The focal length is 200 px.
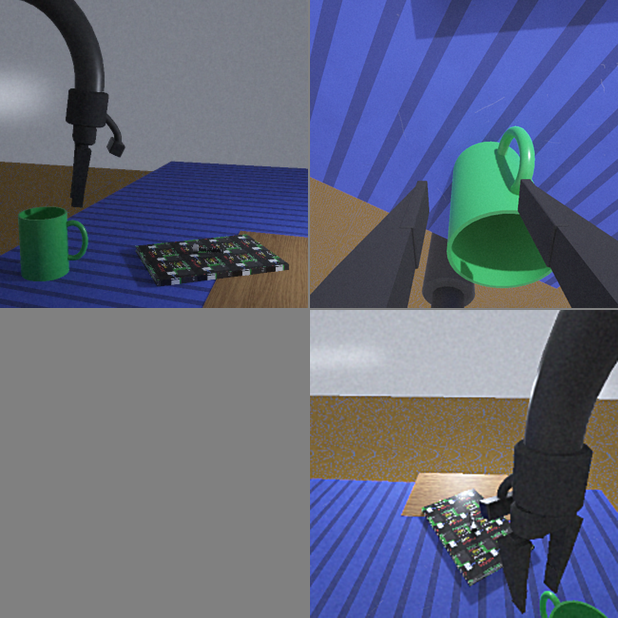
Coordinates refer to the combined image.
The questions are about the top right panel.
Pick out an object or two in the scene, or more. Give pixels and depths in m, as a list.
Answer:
- mug [497,237]: 0.206 m

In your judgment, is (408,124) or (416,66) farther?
(408,124)

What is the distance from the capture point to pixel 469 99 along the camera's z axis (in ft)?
0.666

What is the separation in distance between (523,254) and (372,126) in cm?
20.1

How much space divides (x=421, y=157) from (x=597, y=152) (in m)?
0.203

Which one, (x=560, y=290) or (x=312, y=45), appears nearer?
(x=312, y=45)

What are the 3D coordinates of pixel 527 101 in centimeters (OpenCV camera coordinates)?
(6.4, -5.4, 20.5)

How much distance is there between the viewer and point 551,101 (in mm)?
205

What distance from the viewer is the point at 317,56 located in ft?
0.597

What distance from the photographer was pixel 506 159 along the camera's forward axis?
7.48 inches

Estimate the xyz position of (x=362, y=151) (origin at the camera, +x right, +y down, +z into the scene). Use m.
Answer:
(-0.122, -0.003, 0.229)

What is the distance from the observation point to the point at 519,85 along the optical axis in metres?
0.197

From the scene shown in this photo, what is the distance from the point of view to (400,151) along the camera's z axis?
0.229 m

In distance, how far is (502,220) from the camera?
22.3cm

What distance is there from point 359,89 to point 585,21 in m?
0.218

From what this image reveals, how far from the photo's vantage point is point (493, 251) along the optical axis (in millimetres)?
192

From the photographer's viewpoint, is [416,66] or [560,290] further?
[560,290]
